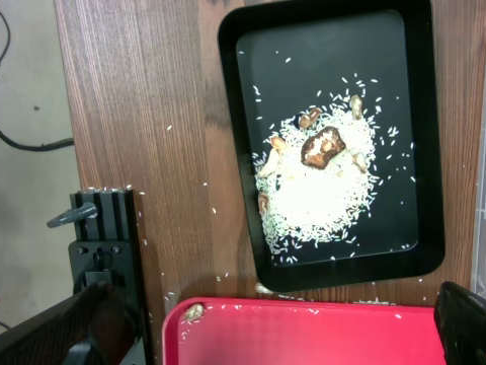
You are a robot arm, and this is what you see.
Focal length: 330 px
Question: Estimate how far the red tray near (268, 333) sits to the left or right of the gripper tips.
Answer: 0.4 in left

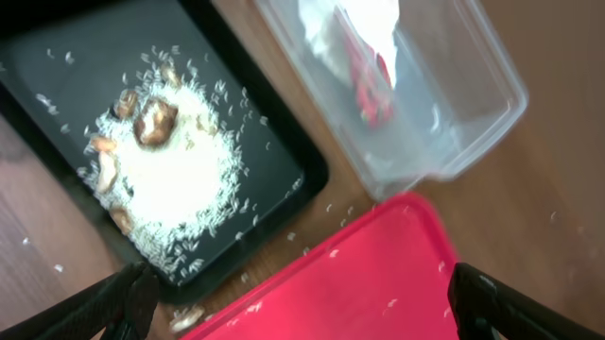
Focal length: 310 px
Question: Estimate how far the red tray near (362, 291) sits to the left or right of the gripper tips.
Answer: 2.5 in right

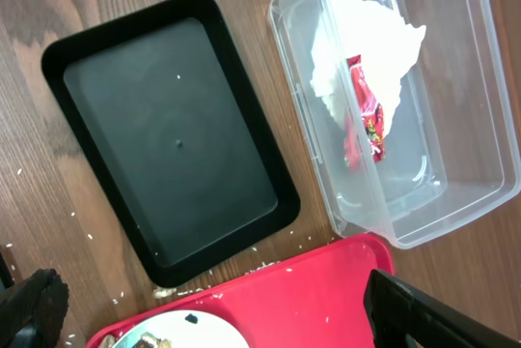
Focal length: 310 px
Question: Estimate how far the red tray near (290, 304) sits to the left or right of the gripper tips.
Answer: 3.8 in right

